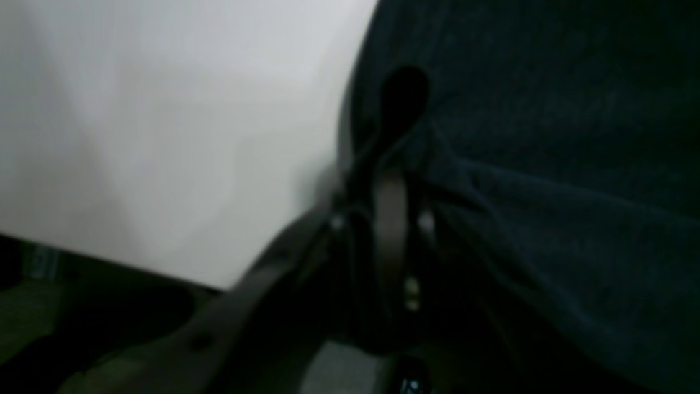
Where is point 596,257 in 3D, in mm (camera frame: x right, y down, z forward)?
(84, 21, 128)

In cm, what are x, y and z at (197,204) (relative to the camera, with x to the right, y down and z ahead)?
(-4.5, 0.2, 12.0)

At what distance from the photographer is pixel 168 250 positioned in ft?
0.396

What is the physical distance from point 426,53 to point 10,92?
0.116 metres

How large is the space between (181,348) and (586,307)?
0.127 m

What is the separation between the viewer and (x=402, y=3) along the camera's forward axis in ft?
0.373

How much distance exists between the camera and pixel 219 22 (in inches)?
4.54

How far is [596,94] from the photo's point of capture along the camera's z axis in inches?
4.78

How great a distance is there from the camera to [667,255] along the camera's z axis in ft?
0.432

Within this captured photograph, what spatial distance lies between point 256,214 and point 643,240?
132mm

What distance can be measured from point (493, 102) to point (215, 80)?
82mm

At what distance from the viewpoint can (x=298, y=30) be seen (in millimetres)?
117

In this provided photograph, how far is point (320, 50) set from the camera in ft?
0.386

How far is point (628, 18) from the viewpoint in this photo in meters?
0.120

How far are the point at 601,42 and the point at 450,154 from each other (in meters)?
0.061

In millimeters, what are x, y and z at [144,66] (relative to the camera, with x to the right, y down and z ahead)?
(-58, -36, 115)

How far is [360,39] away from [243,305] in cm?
8.4

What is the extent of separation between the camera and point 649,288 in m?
0.130
